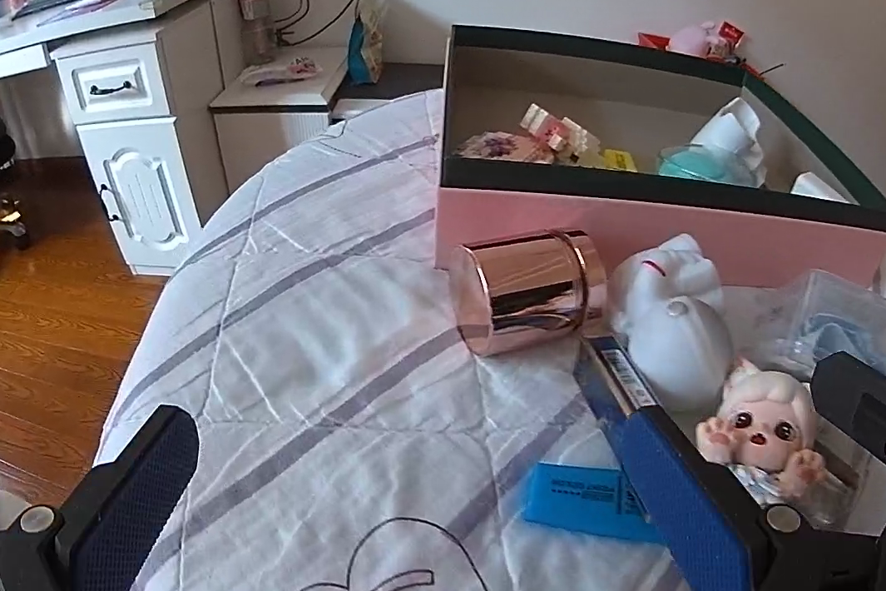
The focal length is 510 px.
### In comparison with the rose-gold canister, is the small pink figurine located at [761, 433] positioned left or right in the photo?
right

### Which way, up or down in the image, would the box located at [646, 102] have to slide to end up at the small pink figurine?
down

### The spot occupied by the box located at [646, 102] is where the rose-gold canister located at [522, 290] needs to end up; what move in the camera's left/right, up/down and forward/back directions gets it there?
0.170 m right; 0.150 m up; 0.218 m forward

### Is the rose-gold canister less than 0.08 m wide?
yes

### Look at the small pink figurine. Is the box located at [646, 102] farther from the camera than that, or closer?
farther

